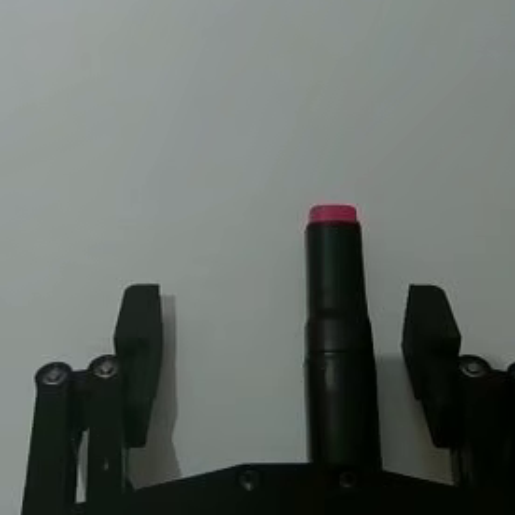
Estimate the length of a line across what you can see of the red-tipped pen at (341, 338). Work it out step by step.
Real size ~ 1.4 cm
Edge pixels: (305, 340), (373, 337)
Size in the image = sqrt((373 - 305)**2 + (340 - 337)**2) = 68 px
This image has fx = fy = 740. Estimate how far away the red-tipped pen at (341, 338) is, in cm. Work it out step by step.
Depth = focal length * real size / size in the image = 740 * 1.4 / 68 = 15.2 cm
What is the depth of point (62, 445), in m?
0.138
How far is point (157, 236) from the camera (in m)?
0.187
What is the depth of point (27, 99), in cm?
20.4
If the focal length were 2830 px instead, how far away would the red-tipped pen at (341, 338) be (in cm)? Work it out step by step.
Depth = focal length * real size / size in the image = 2830 * 1.4 / 68 = 58.3 cm
